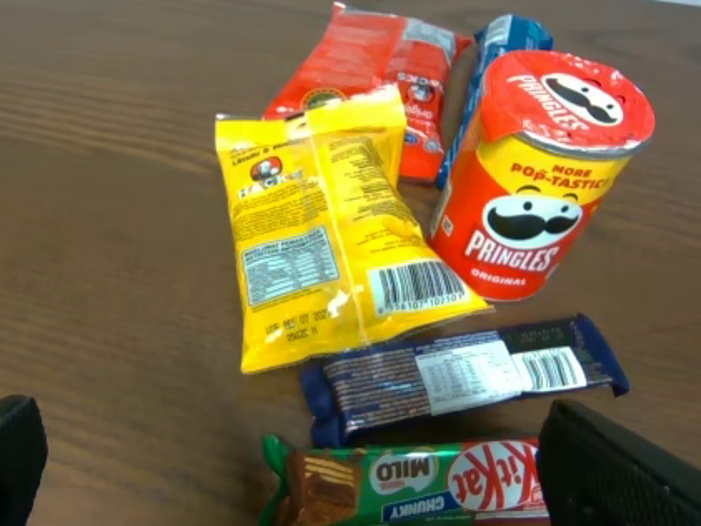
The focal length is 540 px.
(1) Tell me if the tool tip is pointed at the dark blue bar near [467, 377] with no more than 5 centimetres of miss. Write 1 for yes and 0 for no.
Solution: 0
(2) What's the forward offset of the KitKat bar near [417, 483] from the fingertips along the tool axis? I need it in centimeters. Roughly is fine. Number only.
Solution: 6
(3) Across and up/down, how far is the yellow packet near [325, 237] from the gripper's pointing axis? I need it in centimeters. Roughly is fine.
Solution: right 2 / down 4
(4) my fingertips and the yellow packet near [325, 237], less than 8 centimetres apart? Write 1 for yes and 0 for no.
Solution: 0
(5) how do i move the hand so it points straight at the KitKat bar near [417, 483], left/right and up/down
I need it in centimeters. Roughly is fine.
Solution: right 5 / down 9
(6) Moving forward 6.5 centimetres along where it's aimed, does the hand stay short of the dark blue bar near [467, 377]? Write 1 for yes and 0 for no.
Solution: 1
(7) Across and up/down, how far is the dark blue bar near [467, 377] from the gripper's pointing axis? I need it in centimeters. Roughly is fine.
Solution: right 7 / down 8
